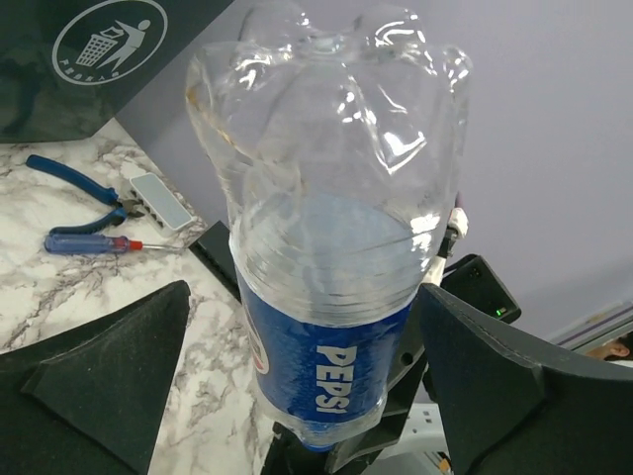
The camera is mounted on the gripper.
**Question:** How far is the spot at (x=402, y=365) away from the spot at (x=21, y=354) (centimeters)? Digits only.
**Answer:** 21.1

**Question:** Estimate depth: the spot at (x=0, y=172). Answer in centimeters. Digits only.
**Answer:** 43.9

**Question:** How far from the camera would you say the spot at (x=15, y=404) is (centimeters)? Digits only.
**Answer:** 6.5

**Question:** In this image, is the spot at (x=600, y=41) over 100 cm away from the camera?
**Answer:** No.

